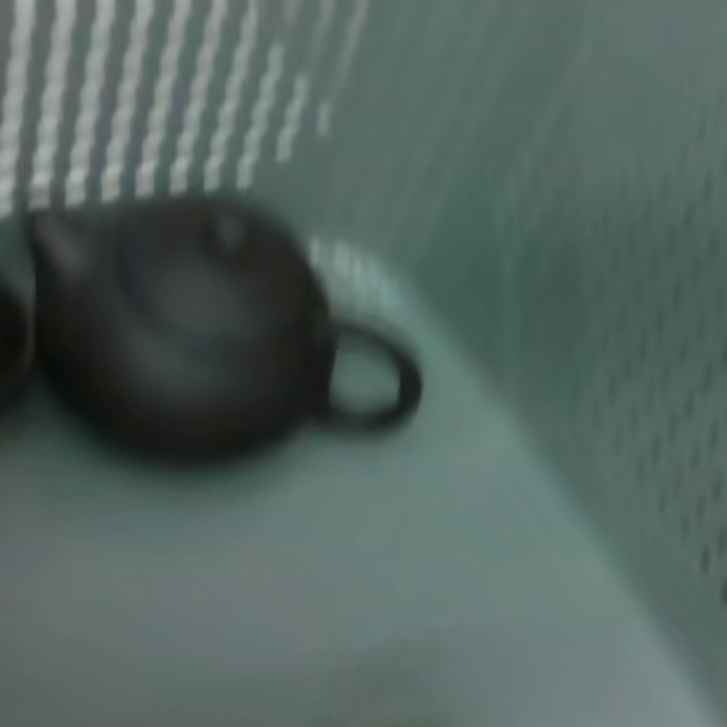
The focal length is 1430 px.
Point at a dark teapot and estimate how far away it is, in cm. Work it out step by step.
Position in the image: (192, 339)
Edges: (214, 200), (237, 453)
Span in pixels = sqrt((237 - 214)^2 + (453 - 200)^2) = 254 px
Actual span ≈ 7.1 cm
Distance from the camera = focal length * actual span / span in pixels = 1430 * 7.1 / 254 = 40.0 cm
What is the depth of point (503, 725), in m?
0.403
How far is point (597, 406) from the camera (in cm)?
43.4
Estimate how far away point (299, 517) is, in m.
0.424
